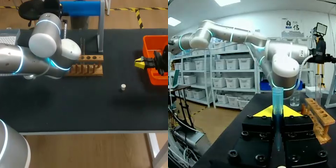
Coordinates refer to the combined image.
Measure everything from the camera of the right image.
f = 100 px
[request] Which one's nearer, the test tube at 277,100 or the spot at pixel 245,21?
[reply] the test tube at 277,100
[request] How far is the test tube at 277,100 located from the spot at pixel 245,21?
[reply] 9.8 feet
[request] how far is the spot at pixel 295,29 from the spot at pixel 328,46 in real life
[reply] 3.3 feet
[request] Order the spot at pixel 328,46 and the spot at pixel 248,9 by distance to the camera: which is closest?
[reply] the spot at pixel 328,46
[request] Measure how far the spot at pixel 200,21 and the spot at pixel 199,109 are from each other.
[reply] 9.3 feet
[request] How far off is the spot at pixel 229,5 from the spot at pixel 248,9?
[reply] 1.9 feet
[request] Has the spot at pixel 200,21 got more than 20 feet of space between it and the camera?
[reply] no
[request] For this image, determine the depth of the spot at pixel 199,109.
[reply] 7.7 feet
